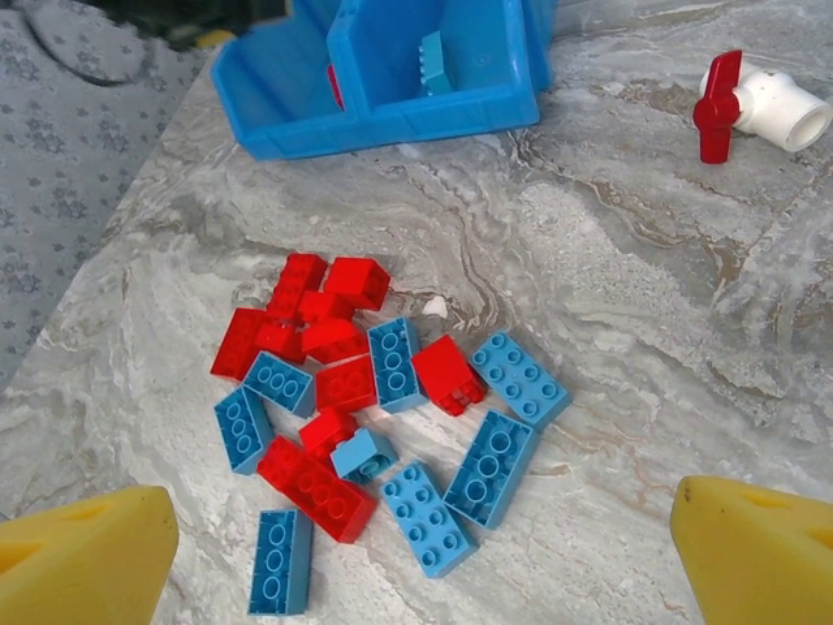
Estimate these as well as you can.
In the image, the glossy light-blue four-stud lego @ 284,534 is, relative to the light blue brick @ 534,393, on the left.
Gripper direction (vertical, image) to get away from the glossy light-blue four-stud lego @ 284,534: up.
